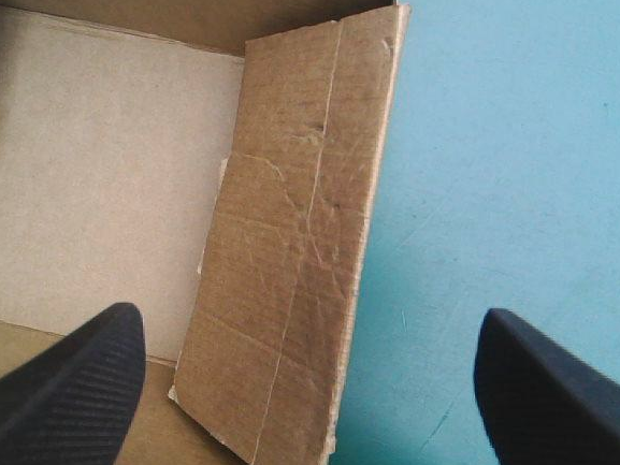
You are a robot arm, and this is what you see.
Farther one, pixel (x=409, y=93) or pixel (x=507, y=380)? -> Pixel (x=409, y=93).
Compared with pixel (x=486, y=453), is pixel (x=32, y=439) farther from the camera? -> No.
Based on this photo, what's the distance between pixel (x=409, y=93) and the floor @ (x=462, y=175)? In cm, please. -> ~5.4 centimetres.
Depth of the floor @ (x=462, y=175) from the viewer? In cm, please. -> ~29.1 centimetres.
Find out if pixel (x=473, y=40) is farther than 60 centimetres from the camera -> No.
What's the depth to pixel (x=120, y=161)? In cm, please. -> ~29.4 centimetres.
